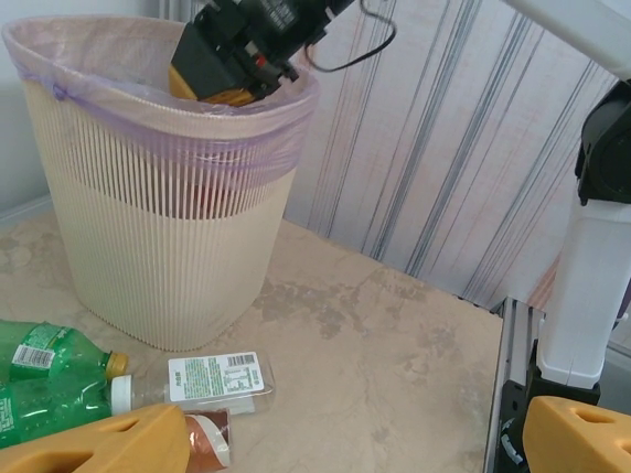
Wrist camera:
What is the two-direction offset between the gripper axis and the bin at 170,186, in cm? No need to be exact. Aligning the claw with the bin at 170,186 in the tool frame takes 15 cm to the left and 3 cm down.
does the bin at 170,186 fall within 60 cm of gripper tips yep
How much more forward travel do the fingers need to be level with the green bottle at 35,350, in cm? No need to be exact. 25 cm.
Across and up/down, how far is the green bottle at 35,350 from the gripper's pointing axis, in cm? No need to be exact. Shift 30 cm to the left and 18 cm down.
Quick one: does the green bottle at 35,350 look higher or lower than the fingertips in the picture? The green bottle at 35,350 is higher in the picture.
